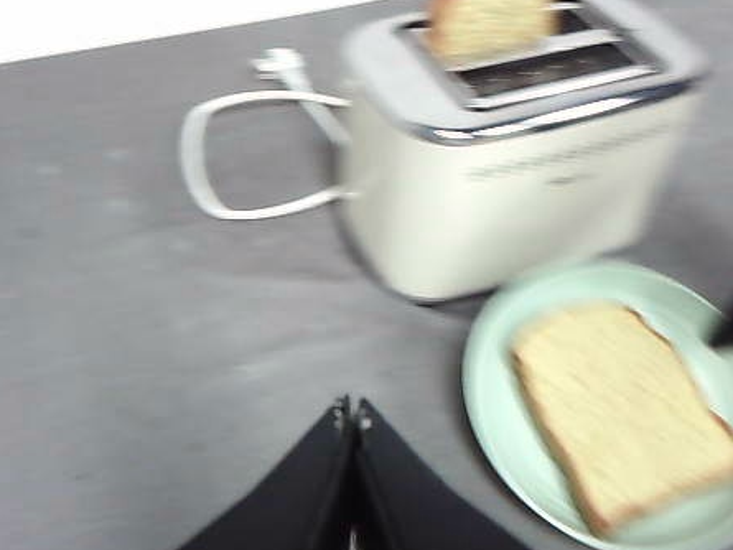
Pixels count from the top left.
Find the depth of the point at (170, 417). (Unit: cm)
53cm.
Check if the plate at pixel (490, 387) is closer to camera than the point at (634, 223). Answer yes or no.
Yes.
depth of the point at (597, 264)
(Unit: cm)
60cm.
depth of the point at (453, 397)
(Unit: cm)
55cm.
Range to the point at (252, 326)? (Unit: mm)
588mm.
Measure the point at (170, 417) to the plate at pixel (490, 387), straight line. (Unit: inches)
9in.
